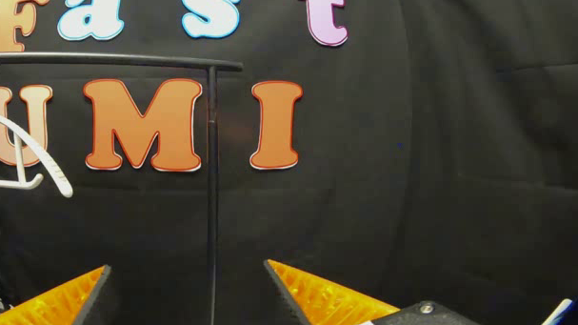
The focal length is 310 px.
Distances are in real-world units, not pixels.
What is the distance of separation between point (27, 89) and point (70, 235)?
61.8cm

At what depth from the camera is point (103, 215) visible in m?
0.858

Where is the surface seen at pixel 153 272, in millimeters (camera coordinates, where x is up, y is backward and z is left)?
(-467, -958, 449)

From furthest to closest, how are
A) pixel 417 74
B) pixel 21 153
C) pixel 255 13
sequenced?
1. pixel 417 74
2. pixel 255 13
3. pixel 21 153

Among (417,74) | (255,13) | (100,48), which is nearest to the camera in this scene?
(100,48)

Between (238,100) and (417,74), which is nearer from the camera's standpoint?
(238,100)

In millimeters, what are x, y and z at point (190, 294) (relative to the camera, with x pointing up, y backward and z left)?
(-580, -1022, 324)

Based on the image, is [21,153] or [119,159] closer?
[21,153]

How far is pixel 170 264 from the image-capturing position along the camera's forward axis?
0.967 meters

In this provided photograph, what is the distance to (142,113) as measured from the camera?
828mm

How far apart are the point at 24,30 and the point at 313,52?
1054 mm

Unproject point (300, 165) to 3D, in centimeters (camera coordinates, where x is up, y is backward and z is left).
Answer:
(-1.2, -103.9, -4.0)

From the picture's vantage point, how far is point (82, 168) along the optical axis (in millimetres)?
802

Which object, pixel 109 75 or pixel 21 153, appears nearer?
pixel 21 153

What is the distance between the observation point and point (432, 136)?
3.837 ft

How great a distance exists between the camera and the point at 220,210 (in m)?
0.975

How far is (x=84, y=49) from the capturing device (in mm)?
757

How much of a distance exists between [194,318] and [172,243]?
1.442ft

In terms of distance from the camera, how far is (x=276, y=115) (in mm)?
980

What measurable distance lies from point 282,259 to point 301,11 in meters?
1.004

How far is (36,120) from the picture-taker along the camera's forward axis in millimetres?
717

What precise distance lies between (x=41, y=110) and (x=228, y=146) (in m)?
0.641

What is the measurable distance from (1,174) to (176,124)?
693 millimetres
